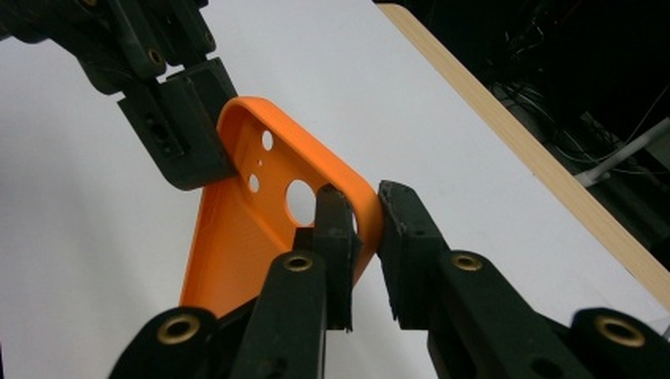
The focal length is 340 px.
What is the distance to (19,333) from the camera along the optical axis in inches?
7.92

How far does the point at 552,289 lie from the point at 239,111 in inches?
13.21

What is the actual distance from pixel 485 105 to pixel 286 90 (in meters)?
0.312

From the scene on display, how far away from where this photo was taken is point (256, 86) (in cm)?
37.4

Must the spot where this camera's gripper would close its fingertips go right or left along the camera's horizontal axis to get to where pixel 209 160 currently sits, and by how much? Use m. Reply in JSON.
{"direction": "left", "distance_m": 0.053}

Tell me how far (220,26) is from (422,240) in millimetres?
432

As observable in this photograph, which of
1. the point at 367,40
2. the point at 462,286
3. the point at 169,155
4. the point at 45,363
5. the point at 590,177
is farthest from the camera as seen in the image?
the point at 590,177

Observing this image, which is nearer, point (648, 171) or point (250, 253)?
point (250, 253)

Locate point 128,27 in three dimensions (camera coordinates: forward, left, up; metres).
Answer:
(0.100, 0.060, 0.047)

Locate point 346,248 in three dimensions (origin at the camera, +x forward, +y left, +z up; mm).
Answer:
(74, -3, -13)

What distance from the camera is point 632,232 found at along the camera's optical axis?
1428 millimetres

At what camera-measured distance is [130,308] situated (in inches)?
8.78

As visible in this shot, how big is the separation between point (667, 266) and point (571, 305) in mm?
711

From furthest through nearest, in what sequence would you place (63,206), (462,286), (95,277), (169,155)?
(63,206), (95,277), (169,155), (462,286)

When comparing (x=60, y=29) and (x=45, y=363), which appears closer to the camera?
(x=60, y=29)

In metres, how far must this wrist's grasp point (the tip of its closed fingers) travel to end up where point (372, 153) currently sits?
0.256

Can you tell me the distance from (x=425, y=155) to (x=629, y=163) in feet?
5.413

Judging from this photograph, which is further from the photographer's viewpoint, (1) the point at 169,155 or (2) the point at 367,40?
(2) the point at 367,40

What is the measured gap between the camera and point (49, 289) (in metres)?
0.217

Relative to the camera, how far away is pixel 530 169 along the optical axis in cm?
41.9

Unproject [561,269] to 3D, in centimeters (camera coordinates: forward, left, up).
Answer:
(34.0, -22.7, -8.0)

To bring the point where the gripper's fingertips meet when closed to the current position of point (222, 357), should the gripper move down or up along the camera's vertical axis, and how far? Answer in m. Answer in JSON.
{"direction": "down", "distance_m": 0.022}

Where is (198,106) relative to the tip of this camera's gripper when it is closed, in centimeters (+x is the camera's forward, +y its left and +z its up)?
(0.7, 5.6, 3.5)

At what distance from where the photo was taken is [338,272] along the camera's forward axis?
74mm

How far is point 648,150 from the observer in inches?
52.87

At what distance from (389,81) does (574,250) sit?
0.943ft

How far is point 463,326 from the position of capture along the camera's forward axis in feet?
0.187
